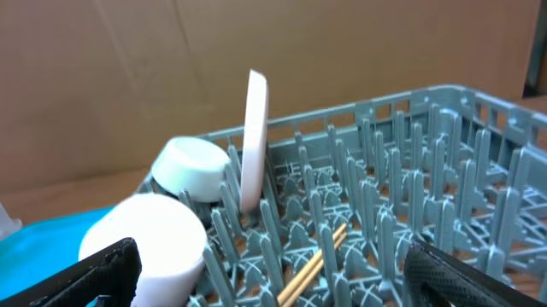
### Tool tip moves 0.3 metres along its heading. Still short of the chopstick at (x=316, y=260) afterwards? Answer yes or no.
No

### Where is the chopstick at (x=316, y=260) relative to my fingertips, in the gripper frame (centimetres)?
You'd move 4.6 centimetres right, 14.8 centimetres down and 14.0 centimetres forward.

